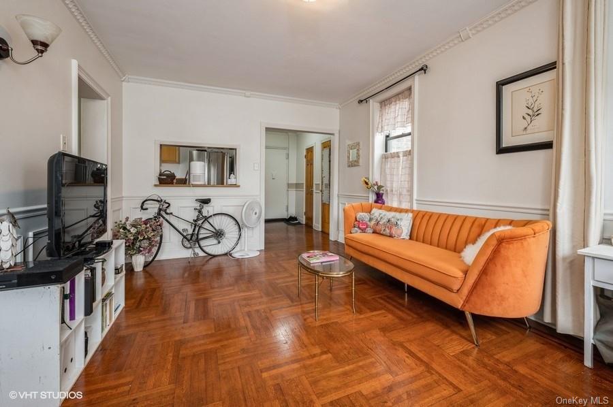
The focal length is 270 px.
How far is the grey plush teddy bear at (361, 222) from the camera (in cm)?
338.5
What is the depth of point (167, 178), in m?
3.898
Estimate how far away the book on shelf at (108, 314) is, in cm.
198.1
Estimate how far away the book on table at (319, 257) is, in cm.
244.9
